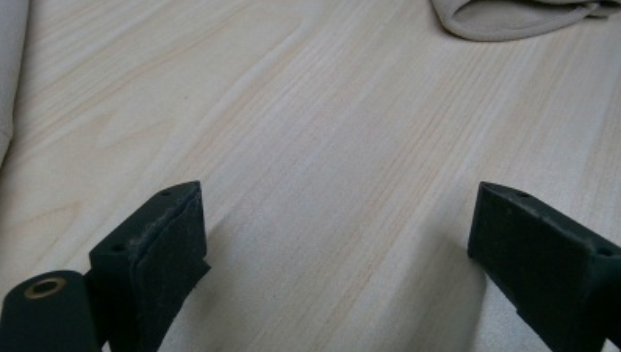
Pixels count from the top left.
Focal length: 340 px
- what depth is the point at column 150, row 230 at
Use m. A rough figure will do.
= 0.06
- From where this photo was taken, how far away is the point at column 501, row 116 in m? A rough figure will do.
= 0.13
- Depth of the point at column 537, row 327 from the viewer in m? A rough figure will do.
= 0.07
